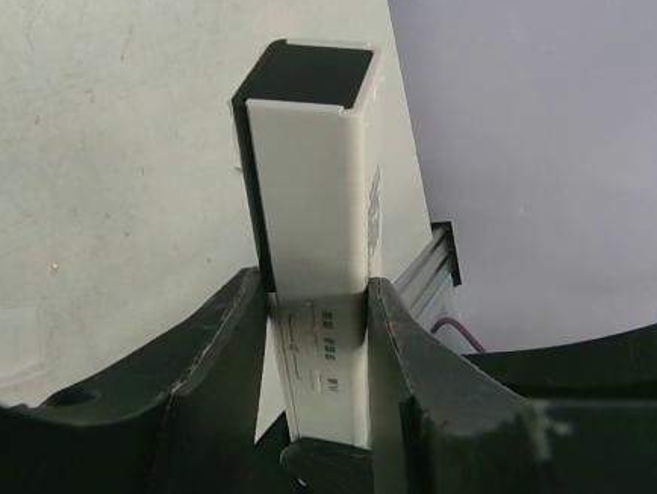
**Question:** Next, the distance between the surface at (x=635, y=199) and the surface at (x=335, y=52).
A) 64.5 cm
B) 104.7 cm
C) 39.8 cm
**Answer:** A)

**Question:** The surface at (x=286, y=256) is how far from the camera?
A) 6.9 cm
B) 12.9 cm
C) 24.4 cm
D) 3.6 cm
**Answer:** B)

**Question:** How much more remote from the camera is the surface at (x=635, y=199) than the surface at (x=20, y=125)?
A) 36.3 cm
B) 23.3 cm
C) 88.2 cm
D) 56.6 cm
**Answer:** A)

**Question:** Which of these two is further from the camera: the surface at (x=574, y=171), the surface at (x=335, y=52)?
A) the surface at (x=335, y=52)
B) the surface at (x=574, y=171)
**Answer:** B)

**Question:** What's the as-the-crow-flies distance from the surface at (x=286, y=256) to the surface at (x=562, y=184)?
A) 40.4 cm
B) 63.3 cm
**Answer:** B)

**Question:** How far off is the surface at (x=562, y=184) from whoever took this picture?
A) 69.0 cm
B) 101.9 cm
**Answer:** A)

